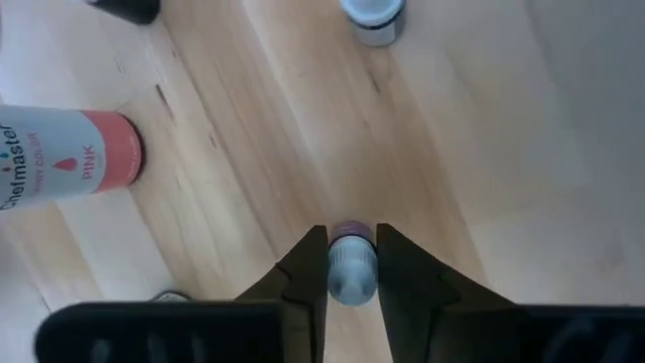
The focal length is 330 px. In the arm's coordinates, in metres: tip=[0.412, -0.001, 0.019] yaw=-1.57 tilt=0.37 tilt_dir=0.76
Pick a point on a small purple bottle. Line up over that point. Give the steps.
Small purple bottle: pixel (352, 271)
Where the gripper would land: (355, 241)
Gap right in the image ≈ 0.003 m
Gap up in the image ≈ -0.002 m
Image right, in the arm's axes = (cos(yaw), sin(yaw)) = (cos(-1.57), sin(-1.57)) = (0.001, -1.000)
Image up, in the arm's axes = (-sin(yaw), cos(yaw)) = (1.000, 0.001)
Move = gap right × image right + gap up × image up = 0.003 × (0.001, -1.000) + (-0.002) × (1.000, 0.001) = (-0.002, -0.003) m
Goal = tip + move = (0.412, -0.001) + (-0.002, -0.003) = (0.410, -0.004) m
Distance to move = √((-0.002)² + (-0.003)²) = 0.004 m
Lined up before the move (within 0.02 m)? 0.004 < 0.02, so yes
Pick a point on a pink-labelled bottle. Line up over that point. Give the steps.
Pink-labelled bottle: pixel (71, 162)
Where the gripper would land: (355, 241)
Gap right in the image ≈ -0.095 m
Gap up in the image ≈ 0.027 m
Image right, in the arm's axes = (cos(yaw), sin(yaw)) = (cos(-1.57), sin(-1.57)) = (0.001, -1.000)
Image up, in the arm's axes = (-sin(yaw), cos(yaw)) = (1.000, 0.001)
Move = gap right × image right + gap up × image up = -0.095 × (0.001, -1.000) + 0.027 × (1.000, 0.001) = (0.027, 0.095) m
Goal = tip + move = (0.412, -0.001) + (0.027, 0.095) = (0.439, 0.094) m
Distance to move = √(0.027² + 0.095²) = 0.099 m
Lined up before the move (within 0.02 m)? 0.099 ≥ 0.02, so no
